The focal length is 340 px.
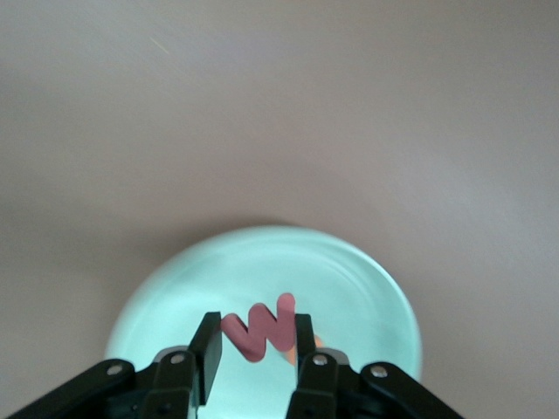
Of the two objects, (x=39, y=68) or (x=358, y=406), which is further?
(x=39, y=68)

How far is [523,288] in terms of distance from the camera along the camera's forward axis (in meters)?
0.260

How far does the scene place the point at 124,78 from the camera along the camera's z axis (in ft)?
0.630

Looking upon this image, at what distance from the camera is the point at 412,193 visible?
231mm

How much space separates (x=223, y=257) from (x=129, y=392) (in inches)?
4.18

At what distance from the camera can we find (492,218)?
0.245 metres

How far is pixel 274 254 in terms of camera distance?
214mm

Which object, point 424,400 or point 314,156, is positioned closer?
point 424,400

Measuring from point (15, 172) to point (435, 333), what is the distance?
301 mm

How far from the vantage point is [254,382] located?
23.4 cm

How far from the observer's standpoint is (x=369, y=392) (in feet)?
0.340

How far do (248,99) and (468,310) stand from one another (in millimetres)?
223

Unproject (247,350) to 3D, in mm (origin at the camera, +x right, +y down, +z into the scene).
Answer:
(-15, 62, 150)

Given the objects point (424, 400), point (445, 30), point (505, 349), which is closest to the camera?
point (424, 400)

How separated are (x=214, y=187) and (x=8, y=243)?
0.126 meters

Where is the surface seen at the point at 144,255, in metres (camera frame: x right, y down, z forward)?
(-0.086, 0.028, 0.212)

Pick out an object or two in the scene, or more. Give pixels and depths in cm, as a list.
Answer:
- green plate (263, 266): 21.5 cm

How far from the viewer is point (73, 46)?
185 mm
